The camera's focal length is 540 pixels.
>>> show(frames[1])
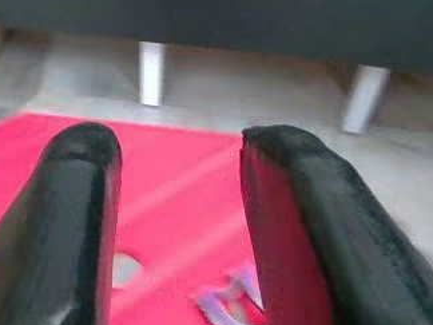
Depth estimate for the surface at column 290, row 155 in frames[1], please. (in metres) 0.079
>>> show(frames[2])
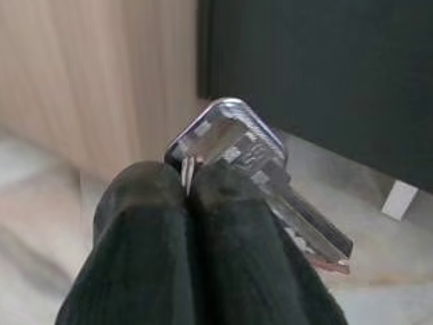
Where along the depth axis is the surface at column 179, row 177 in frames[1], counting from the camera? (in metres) 0.378
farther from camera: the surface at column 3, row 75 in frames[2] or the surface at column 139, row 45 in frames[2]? surface at column 3, row 75 in frames[2]
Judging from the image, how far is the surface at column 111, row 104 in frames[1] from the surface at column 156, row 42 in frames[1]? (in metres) 0.255
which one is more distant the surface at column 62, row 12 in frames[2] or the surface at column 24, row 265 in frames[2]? surface at column 24, row 265 in frames[2]
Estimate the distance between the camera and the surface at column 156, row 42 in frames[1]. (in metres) 0.875
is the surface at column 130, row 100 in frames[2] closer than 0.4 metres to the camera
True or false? false
